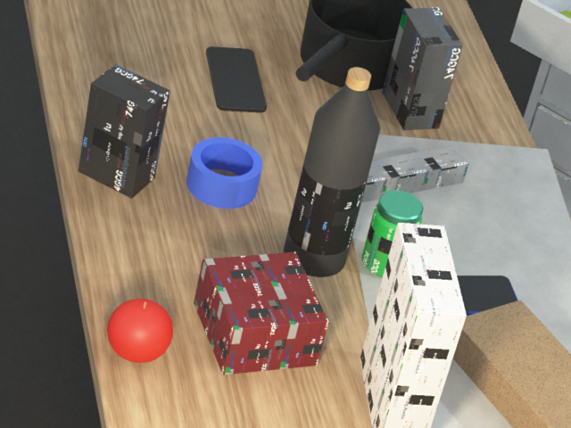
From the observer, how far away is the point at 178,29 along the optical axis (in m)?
3.083

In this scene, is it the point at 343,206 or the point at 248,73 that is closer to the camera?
the point at 343,206

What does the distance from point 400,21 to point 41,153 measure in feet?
3.094

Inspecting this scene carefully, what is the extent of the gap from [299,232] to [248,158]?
0.191 metres

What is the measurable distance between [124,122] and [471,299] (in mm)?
532

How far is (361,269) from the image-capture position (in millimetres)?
2706

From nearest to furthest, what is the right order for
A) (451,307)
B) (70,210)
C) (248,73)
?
(451,307), (70,210), (248,73)

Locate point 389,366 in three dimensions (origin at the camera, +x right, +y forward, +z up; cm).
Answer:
(12.7, 240.5, -18.8)

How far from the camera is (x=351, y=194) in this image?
2597mm

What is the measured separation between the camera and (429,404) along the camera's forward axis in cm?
239.6

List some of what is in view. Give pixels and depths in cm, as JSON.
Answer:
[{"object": "bottle", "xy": [334, 177], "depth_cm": 257.2}]

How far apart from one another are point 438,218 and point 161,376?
0.554m

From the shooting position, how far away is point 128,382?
245.6cm

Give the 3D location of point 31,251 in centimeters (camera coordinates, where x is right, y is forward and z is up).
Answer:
(-45.8, 354.2, -6.8)

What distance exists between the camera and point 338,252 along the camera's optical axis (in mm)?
2662

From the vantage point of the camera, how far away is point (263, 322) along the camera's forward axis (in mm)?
2468

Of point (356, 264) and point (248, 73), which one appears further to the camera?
point (248, 73)

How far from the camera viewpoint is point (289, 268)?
8.391 feet
